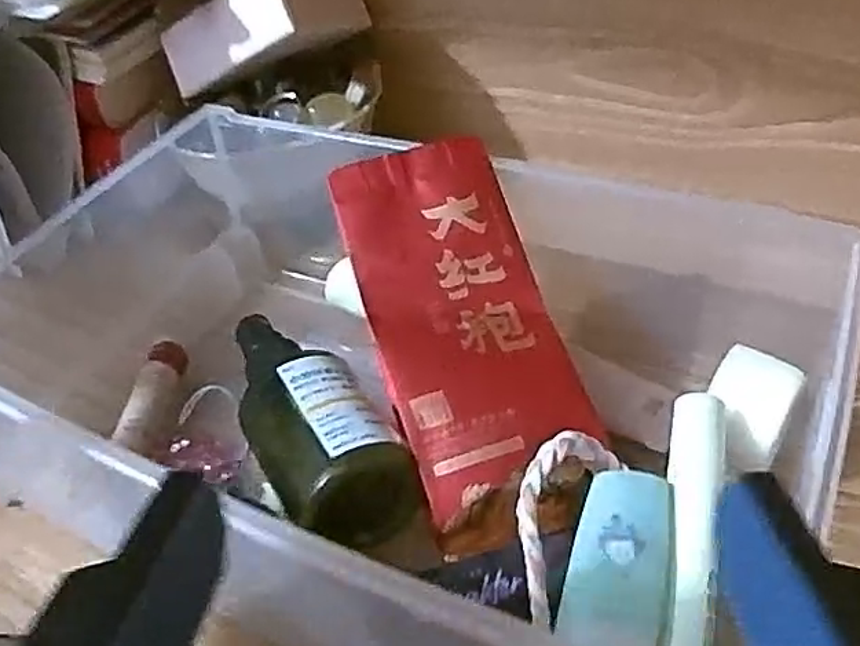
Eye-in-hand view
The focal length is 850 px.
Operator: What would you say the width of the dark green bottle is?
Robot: Around 1.5 inches, I'd say.
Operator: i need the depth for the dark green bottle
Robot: 8.8 inches, roughly.
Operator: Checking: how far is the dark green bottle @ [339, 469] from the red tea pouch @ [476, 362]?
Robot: Best guess: 2.1 inches.
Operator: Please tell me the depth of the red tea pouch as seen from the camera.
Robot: It's roughly 9.9 inches from the lens.
